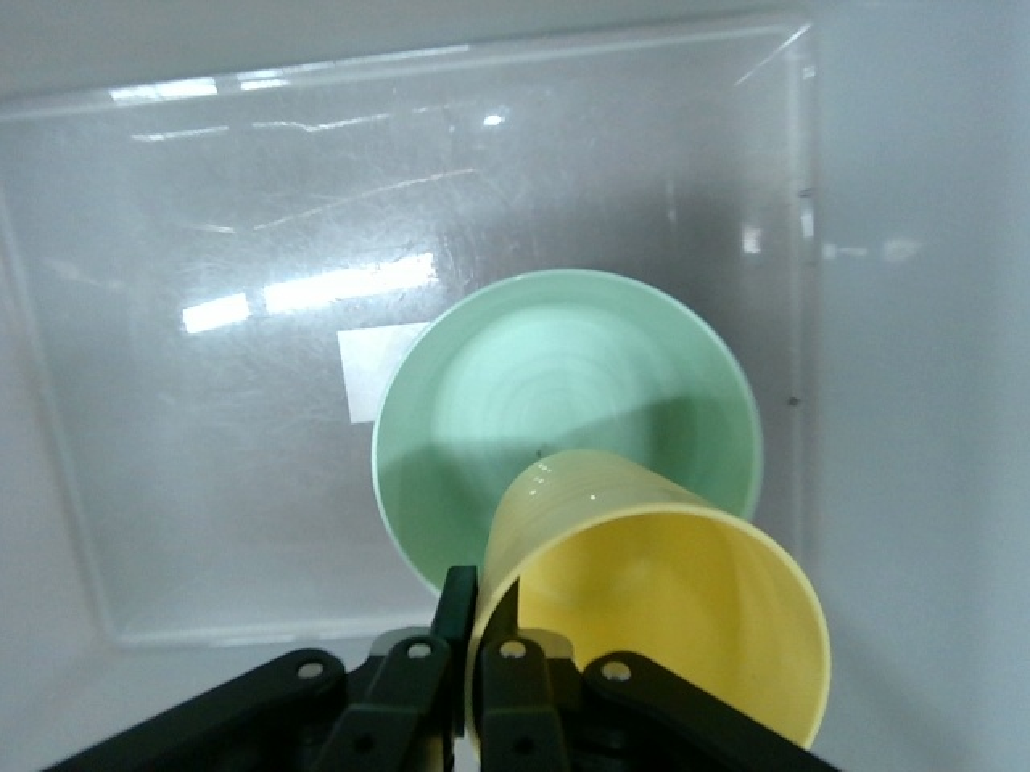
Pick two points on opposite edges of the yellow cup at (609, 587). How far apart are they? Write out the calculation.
Actual size ≈ 8.2 cm
Edges: (484, 572), (821, 614)
Size in pixels = √((821 − 484)² + (614 − 572)²) = 340 px
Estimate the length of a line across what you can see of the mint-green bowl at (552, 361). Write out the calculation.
Actual size ≈ 12.6 cm
Edges: (372, 455), (741, 373)
Size in pixels = √((741 − 372)² + (455 − 373)²) = 378 px
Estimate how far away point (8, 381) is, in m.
0.233
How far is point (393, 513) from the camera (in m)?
0.206
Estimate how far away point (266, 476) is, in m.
0.251
